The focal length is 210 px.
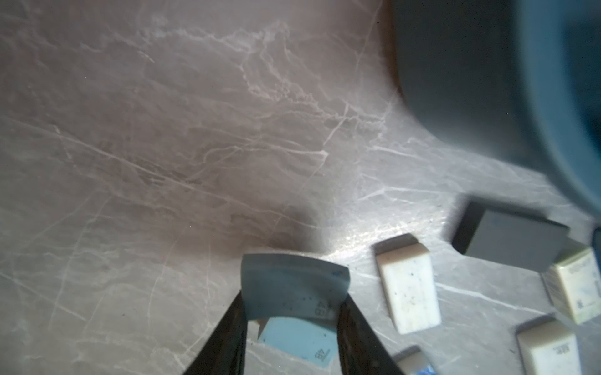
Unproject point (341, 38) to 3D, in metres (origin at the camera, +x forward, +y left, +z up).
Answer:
(0.088, -0.020, 0.057)

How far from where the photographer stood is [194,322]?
4.98 inches

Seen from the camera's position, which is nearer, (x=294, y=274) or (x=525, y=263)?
(x=294, y=274)

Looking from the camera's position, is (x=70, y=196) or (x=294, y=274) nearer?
(x=294, y=274)

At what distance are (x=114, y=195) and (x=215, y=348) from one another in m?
0.089

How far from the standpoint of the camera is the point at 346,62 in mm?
91

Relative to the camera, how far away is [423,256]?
104 mm

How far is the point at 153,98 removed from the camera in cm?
9.5

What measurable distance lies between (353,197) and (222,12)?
0.315 feet

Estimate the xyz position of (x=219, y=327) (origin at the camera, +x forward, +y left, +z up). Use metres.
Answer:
(0.073, 0.026, -0.046)

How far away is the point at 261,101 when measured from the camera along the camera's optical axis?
0.095 metres

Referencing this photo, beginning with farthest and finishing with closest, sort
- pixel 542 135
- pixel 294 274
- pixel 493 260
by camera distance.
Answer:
1. pixel 493 260
2. pixel 294 274
3. pixel 542 135

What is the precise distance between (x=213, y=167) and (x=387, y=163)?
0.277 ft

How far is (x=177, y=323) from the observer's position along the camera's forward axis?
12.7 cm

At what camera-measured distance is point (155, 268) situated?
11.7 centimetres

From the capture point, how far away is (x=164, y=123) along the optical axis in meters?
0.097

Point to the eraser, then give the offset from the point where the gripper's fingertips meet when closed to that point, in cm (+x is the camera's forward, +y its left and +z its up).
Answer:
[295,285], offset (-1.2, 0.0, 1.3)

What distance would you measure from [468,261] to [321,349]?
0.306ft
